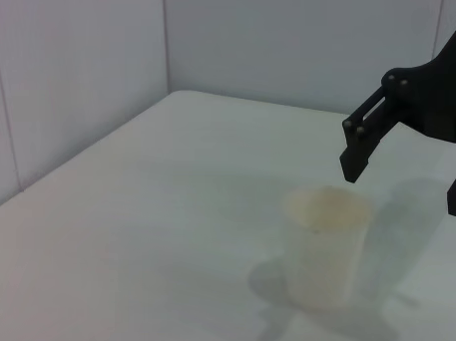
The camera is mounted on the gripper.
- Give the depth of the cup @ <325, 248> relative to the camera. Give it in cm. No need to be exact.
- Approximately 44 centimetres.
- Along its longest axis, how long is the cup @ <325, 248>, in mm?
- Estimated 99 millimetres.
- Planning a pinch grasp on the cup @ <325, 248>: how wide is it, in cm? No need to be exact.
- It measures about 6 centimetres.
